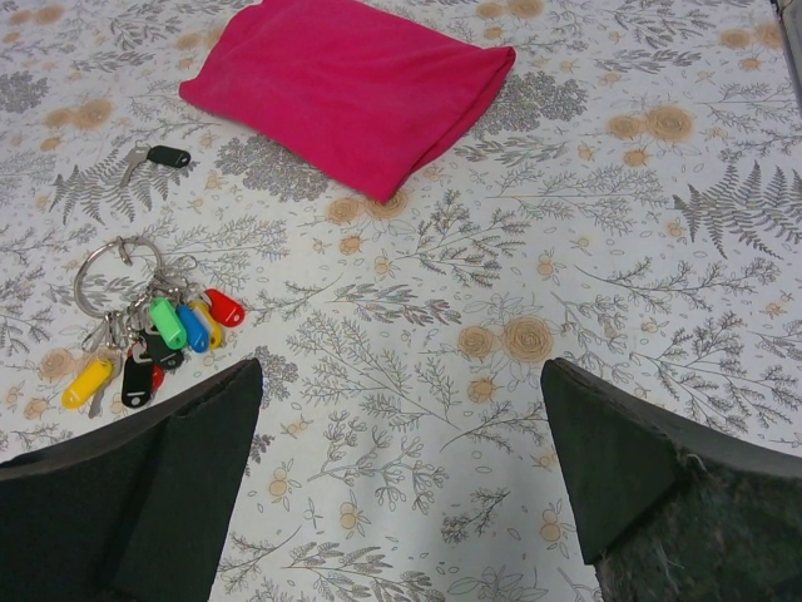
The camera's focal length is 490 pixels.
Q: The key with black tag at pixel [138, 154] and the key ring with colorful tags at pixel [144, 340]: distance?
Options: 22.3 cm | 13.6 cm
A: 22.3 cm
